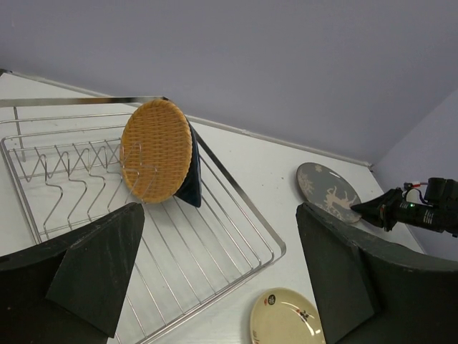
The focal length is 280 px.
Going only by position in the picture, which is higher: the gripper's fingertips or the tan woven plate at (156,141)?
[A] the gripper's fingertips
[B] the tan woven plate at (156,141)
B
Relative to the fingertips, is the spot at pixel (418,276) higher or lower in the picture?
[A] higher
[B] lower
B
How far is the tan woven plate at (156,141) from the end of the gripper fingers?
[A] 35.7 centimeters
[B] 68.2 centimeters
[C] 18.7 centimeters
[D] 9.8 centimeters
A
